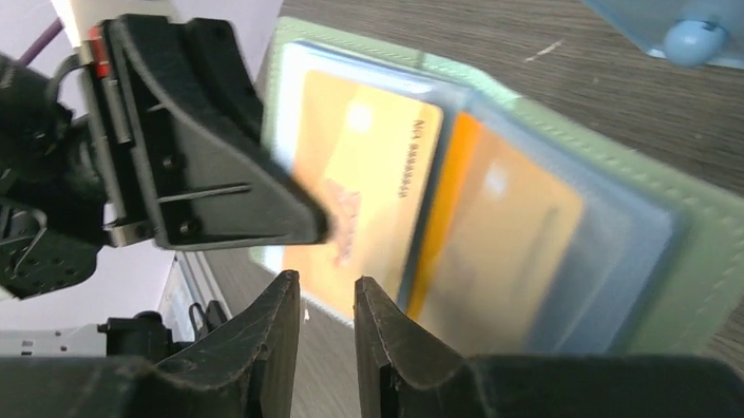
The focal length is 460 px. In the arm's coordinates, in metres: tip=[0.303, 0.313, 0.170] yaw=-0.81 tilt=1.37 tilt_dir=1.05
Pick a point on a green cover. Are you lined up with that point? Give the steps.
Green cover: at (706, 273)
Going straight down, the gripper lands at: (568, 322)
Error right in the image ≈ 0.092 m
Error up in the image ≈ -0.010 m (as if seen from straight overhead; perspective puts the point's pixel above the landing spot)
Image right, in the arm's axes = (cos(yaw), sin(yaw)) = (cos(-0.81), sin(-0.81)) = (0.689, -0.724)
Image up, in the arm's axes = (-sin(yaw), cos(yaw)) = (0.724, 0.689)
Move = error right * image right + error up * image up = 0.092 * (0.689, -0.724) + (-0.010) * (0.724, 0.689) = (0.056, -0.073) m
Target = tip + move = (0.303, 0.313) + (0.056, -0.073) = (0.359, 0.240) m
Length of the move = sqrt(0.056^2 + (-0.073)^2) = 0.092 m
Lined up (within 0.02 m)? 0.092 >= 0.02, so no
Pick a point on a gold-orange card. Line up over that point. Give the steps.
Gold-orange card: at (367, 129)
Going straight down, the gripper lands at: (568, 322)
Error right in the image ≈ 0.026 m (as if seen from straight overhead; perspective puts the point's pixel left of the landing spot)
Error up in the image ≈ 0.044 m
Image right, in the arm's axes = (cos(yaw), sin(yaw)) = (cos(-0.81), sin(-0.81)) = (0.689, -0.724)
Image up, in the arm's axes = (-sin(yaw), cos(yaw)) = (0.724, 0.689)
Move = error right * image right + error up * image up = 0.026 * (0.689, -0.724) + 0.044 * (0.724, 0.689) = (0.050, 0.011) m
Target = tip + move = (0.303, 0.313) + (0.050, 0.011) = (0.353, 0.324) m
Length of the move = sqrt(0.050^2 + 0.011^2) = 0.051 m
Lined up to begin with (within 0.02 m)? 0.051 >= 0.02, so no
